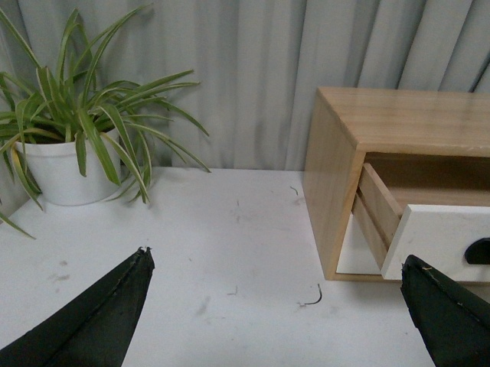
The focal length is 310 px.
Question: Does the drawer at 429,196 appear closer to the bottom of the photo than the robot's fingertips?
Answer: no

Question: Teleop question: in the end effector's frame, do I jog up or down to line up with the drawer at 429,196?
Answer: down

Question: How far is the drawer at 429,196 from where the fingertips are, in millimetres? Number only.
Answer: 371

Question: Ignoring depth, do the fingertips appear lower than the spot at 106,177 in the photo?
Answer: yes

